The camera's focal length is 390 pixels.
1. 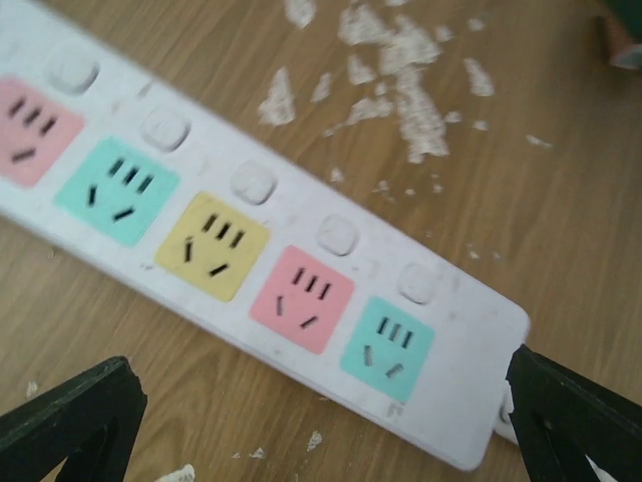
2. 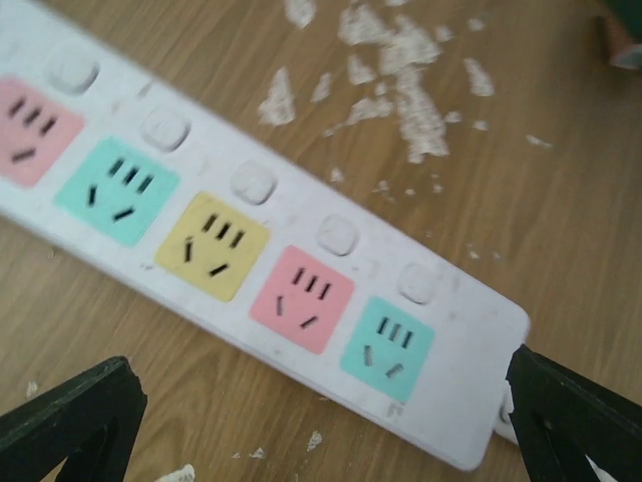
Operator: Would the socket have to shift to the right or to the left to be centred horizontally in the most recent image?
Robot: right
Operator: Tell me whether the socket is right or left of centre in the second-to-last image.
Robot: left
